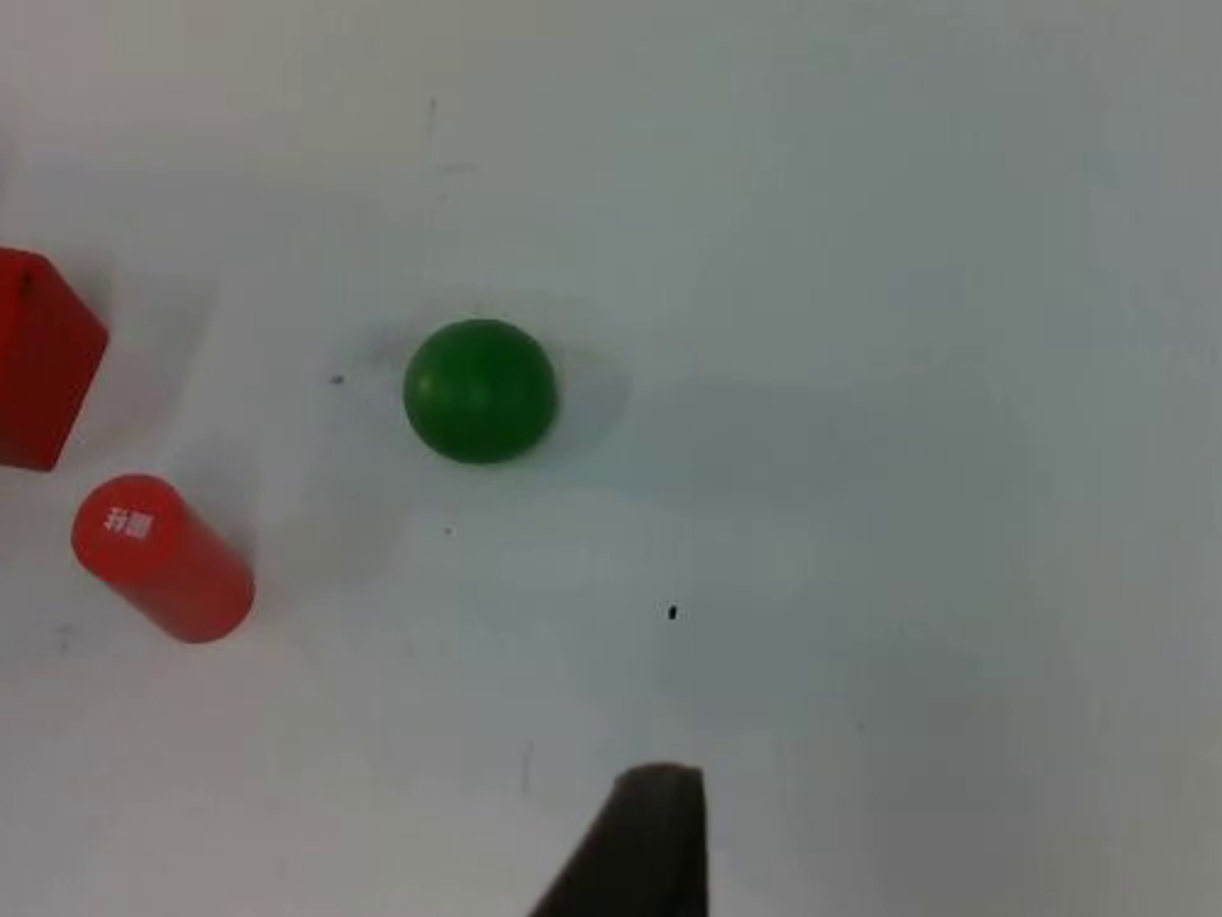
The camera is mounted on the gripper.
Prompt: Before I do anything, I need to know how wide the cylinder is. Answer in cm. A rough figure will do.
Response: 3 cm.

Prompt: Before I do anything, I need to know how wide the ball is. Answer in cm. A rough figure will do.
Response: 5 cm.

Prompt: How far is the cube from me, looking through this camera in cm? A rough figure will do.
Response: 44 cm.

